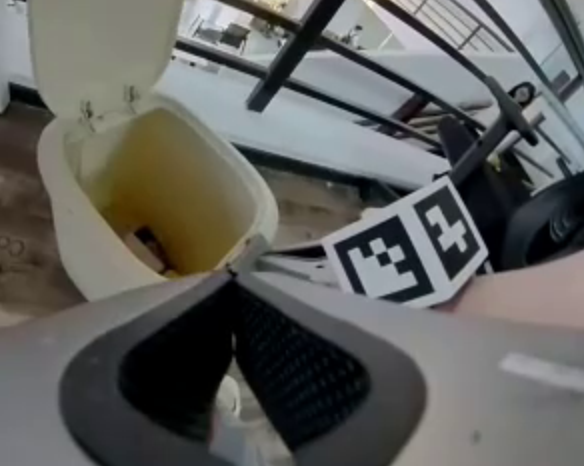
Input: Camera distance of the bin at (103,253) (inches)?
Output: 10.1 in
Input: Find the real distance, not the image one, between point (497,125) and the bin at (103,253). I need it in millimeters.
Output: 898 mm
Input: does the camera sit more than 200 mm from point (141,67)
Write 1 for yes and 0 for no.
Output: 1
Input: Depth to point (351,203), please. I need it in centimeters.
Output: 118.8 cm
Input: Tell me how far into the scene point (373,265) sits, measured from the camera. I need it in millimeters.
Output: 205 mm
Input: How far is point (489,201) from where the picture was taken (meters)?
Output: 0.794 m
